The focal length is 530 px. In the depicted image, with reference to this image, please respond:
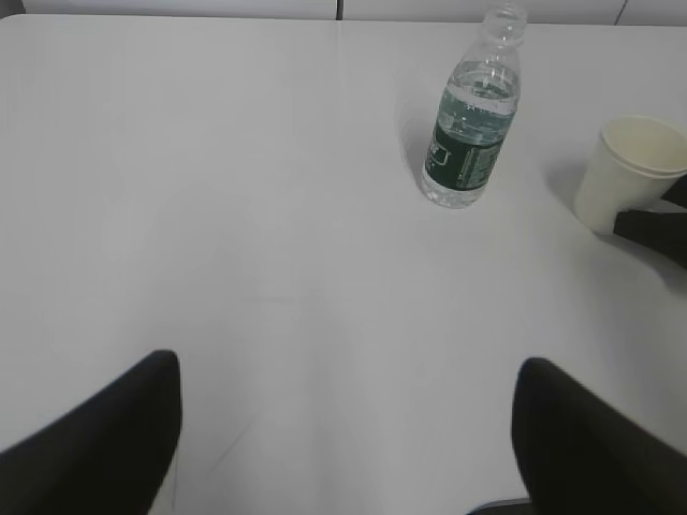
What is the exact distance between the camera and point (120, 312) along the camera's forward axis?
0.384m

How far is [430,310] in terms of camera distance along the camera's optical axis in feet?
1.329

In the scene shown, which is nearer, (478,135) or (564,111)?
(478,135)

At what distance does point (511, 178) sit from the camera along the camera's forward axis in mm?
506

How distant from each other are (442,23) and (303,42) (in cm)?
18.6

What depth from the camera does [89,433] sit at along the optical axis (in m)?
0.083

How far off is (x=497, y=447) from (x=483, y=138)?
22.2 cm

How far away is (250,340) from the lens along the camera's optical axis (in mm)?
378

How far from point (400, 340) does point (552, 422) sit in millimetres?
288

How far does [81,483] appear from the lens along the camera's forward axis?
77 mm

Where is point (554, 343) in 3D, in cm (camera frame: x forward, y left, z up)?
(39.5, -15.7, -7.7)

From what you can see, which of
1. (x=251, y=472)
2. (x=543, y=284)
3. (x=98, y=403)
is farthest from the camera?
(x=543, y=284)

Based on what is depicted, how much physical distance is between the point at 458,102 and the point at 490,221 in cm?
12.0

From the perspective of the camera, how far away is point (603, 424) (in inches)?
3.51

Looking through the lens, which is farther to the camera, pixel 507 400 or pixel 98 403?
pixel 507 400

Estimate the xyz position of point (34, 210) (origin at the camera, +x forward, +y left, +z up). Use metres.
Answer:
(0.436, 0.253, 0.024)

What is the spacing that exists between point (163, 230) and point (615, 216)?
376mm

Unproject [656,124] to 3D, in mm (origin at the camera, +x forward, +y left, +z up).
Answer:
(426, -250, 92)

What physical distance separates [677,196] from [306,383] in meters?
0.337

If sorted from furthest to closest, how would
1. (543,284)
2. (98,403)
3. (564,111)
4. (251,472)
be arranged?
(564,111)
(543,284)
(251,472)
(98,403)

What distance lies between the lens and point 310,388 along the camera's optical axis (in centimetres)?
35.8

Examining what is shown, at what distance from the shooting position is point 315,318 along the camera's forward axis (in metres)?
0.393
